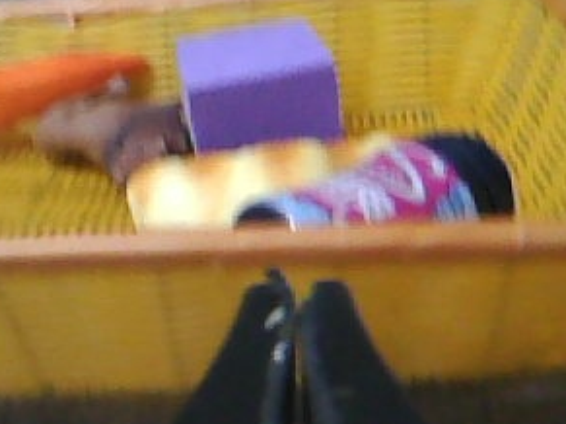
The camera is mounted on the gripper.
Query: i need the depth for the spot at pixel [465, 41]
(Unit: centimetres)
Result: 45.0 centimetres.
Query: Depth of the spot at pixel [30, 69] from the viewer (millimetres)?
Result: 446 millimetres.
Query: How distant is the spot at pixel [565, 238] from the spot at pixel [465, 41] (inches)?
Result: 10.3 inches.
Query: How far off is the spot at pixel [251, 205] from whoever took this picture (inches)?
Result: 10.6 inches.
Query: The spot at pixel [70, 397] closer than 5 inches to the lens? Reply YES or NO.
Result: NO.
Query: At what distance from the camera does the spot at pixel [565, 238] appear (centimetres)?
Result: 20.3 centimetres.
